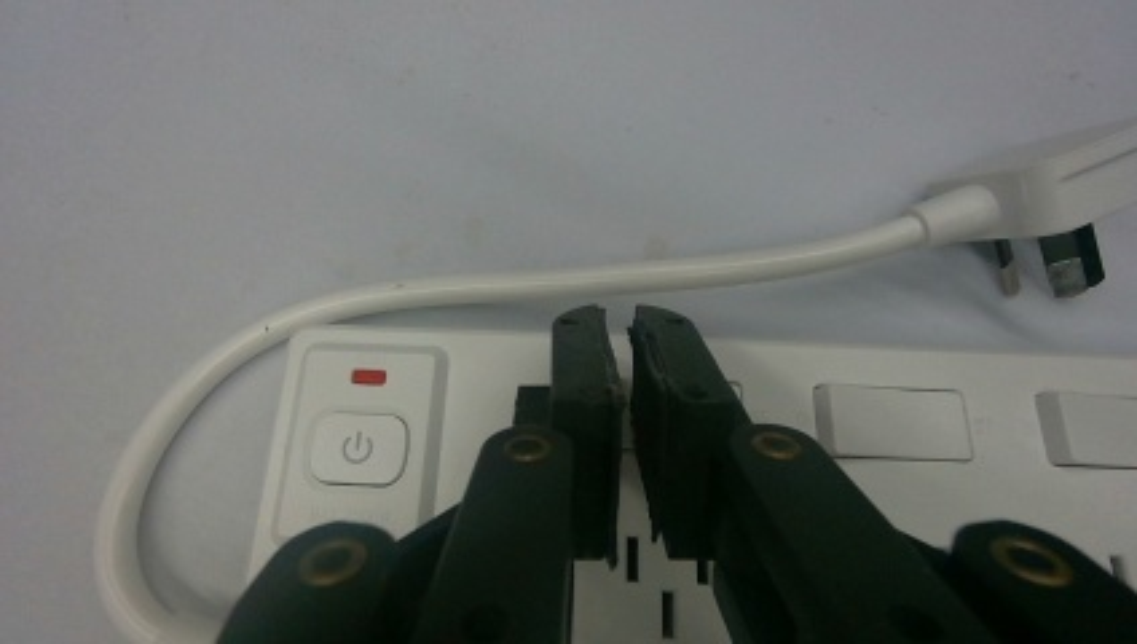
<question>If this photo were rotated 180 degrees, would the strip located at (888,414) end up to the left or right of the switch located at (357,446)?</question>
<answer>left</answer>
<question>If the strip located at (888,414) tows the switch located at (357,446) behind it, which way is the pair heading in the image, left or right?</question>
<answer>right</answer>
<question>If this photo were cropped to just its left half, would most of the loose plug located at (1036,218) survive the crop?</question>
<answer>no</answer>
